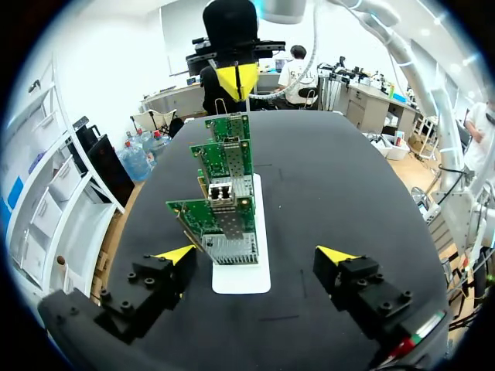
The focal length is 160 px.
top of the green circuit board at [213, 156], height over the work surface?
Around 14.4 cm
